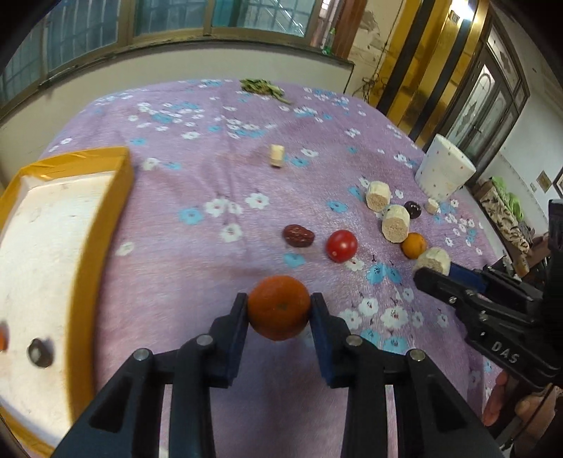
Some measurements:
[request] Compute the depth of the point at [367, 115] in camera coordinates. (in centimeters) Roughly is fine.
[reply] 50 centimeters
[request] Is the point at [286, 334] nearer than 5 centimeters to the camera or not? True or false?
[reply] False
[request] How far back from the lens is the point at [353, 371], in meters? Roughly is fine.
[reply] 0.06 meters
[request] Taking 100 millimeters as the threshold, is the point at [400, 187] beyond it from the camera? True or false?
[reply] True
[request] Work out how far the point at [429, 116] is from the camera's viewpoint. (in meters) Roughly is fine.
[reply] 1.01 meters
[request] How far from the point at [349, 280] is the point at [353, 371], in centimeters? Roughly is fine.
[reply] 13 centimeters
